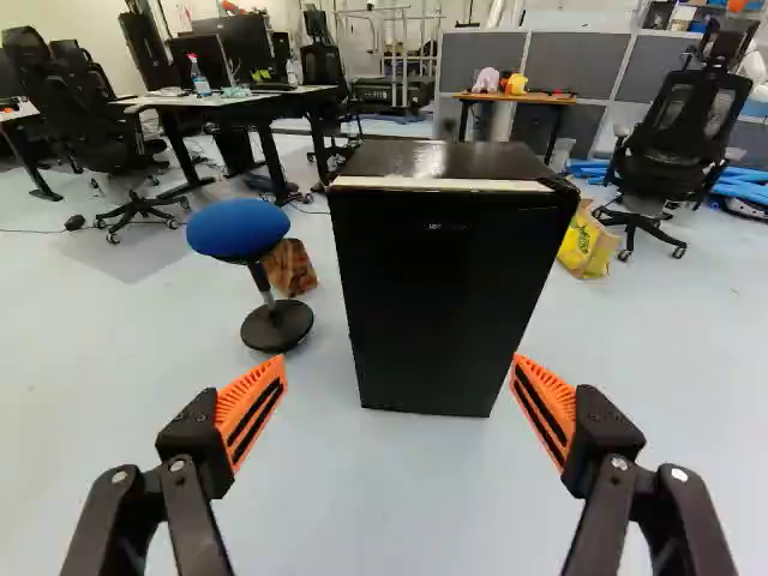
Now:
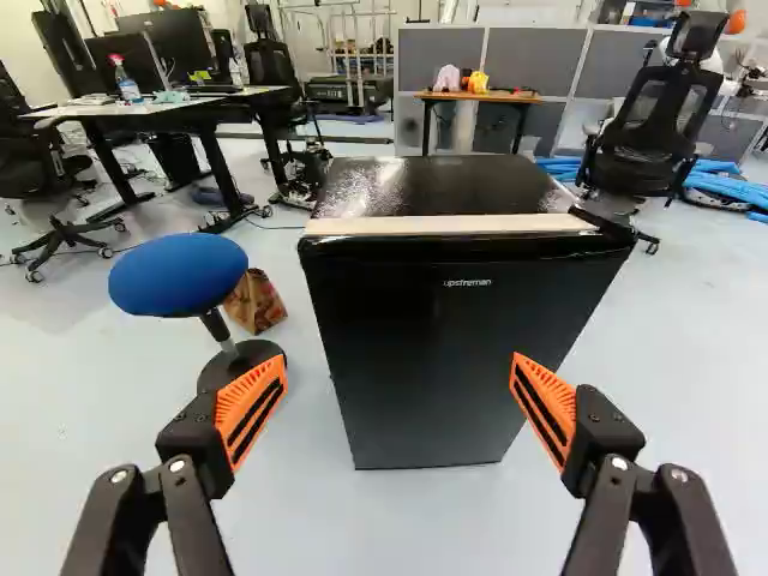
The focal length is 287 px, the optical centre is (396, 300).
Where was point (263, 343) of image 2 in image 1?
[295, 303]
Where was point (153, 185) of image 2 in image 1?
[213, 171]
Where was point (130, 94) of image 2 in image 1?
[201, 88]
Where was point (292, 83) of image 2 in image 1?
[340, 83]
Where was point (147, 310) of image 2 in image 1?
[213, 250]
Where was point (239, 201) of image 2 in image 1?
[285, 188]
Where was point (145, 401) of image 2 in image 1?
[198, 339]
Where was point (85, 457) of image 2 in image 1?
[148, 376]
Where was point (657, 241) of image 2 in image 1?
[684, 246]
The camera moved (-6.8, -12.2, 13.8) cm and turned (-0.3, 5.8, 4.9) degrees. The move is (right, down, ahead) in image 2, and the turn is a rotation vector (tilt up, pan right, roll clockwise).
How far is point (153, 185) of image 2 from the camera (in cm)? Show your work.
Match in image 1: (213, 171)
Lens distortion: small
With the camera's turn undone = (213, 171) rotated by (0.3, -5.8, -4.9) degrees = (157, 178)
Disparity in y = 178 − 185 = -7 px, too small to triangulate
Depth by eye ≈ 276.0 cm
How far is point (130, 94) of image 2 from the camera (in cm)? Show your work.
Match in image 1: (201, 88)
Lens distortion: too large to triangulate
Depth by eye ≈ 146.6 cm
